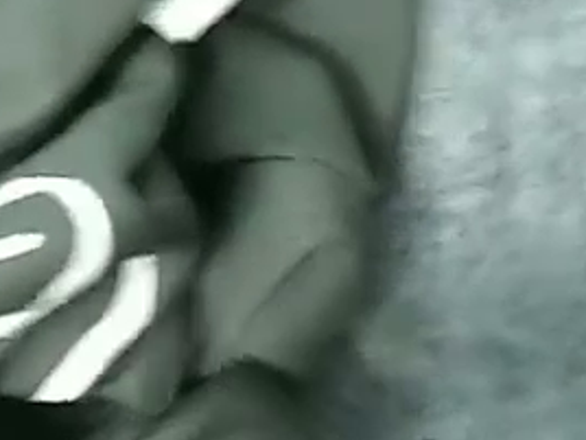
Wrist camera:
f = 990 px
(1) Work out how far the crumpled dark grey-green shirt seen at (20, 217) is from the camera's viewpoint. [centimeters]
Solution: Approximately 13 cm.
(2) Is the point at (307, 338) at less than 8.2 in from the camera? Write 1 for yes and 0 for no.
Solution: 1
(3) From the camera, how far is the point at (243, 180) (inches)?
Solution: Looks like 6 in.
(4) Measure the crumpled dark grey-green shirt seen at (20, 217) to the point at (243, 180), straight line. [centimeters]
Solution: Just about 4 cm.
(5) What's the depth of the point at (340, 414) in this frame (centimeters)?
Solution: 17 cm from the camera.
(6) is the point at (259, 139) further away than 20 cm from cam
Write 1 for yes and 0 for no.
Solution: 0
